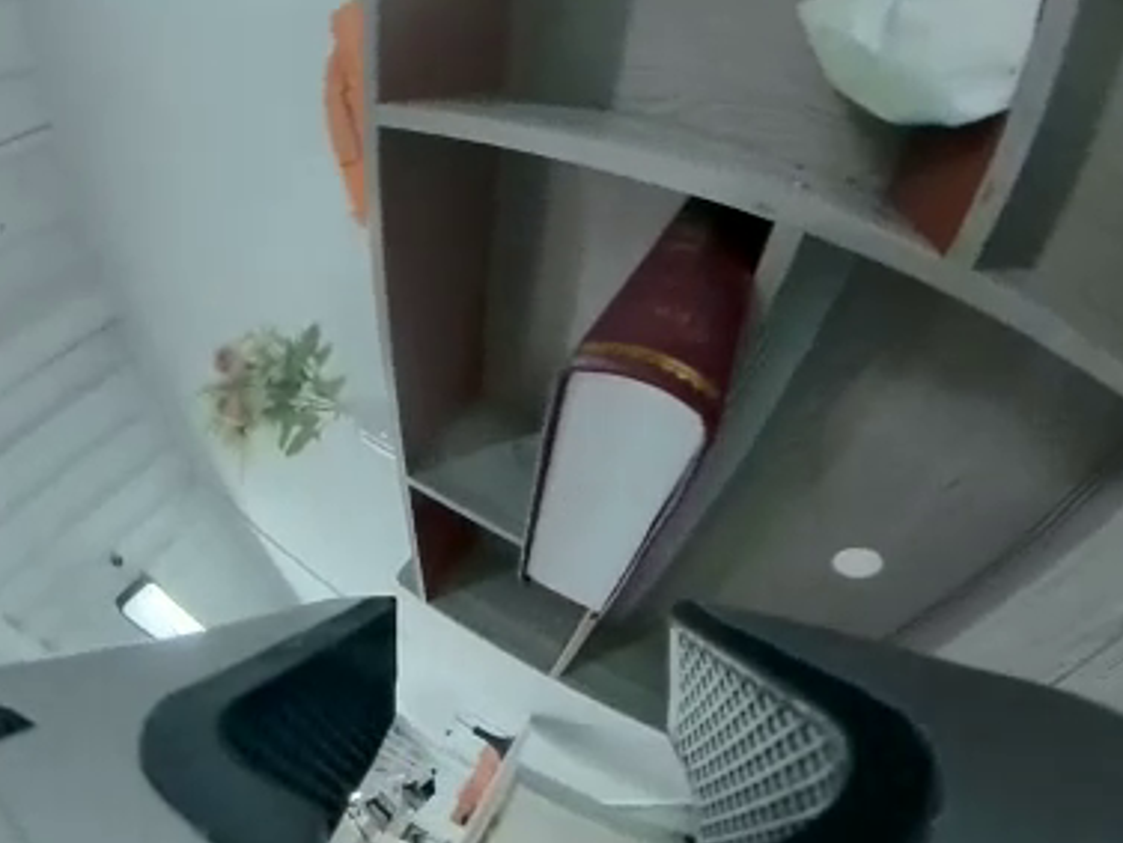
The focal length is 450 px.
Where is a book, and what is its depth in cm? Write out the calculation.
Pixel: (638, 397)
Edges: (569, 360), (711, 436)
Size in pixels = √((711 − 569)² + (436 − 360)²) = 161 px
Actual size ≈ 4.4 cm
Depth = focal length × actual size / size in pixels = 450 × 4.4 / 161 = 12.3 cm
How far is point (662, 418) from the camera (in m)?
0.120
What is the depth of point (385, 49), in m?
0.197
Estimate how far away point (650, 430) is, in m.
0.125
